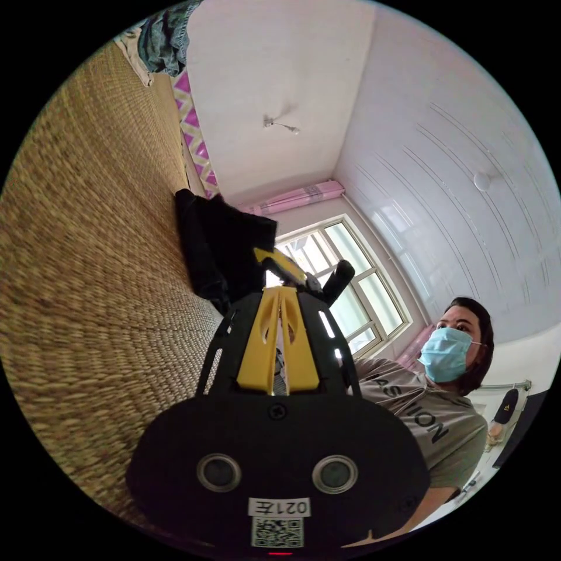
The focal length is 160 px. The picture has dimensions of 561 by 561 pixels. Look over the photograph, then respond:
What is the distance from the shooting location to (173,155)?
36.0cm

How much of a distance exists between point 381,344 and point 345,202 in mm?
2469

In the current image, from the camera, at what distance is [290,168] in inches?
83.05

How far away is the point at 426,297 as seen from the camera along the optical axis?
1.887 meters

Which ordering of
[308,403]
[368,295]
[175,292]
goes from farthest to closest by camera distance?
1. [368,295]
2. [175,292]
3. [308,403]

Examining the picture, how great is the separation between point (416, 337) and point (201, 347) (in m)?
2.962

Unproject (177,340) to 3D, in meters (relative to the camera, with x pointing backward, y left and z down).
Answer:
(-0.119, 0.092, 0.049)

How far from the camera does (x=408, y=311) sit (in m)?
2.103

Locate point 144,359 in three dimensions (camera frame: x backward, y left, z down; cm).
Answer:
(-7.1, 8.4, 4.6)

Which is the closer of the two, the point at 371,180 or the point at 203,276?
the point at 203,276

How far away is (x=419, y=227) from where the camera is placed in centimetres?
155.5

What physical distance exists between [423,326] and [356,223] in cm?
207.5

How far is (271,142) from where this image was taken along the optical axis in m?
1.605

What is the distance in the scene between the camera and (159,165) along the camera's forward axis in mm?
202

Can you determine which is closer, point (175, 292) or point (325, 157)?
point (175, 292)

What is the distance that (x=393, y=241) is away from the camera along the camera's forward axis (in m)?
2.110

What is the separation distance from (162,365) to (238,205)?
2.683m

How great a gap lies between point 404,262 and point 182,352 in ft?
9.073

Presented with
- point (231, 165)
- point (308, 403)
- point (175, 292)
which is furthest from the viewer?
point (231, 165)

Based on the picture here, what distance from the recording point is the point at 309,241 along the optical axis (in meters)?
2.568

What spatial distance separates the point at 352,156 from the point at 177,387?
2960mm

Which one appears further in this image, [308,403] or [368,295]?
[368,295]

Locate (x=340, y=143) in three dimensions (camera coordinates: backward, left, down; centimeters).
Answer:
(-191.1, -89.3, -219.7)
